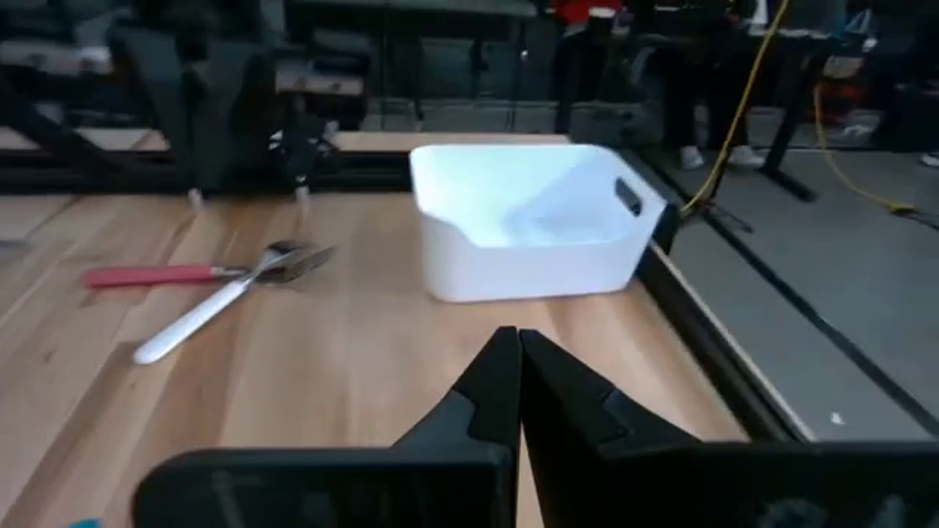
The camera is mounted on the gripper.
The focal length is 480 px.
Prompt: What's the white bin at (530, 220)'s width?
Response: 7.4 inches.

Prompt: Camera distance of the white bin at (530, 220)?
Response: 19.0 inches.

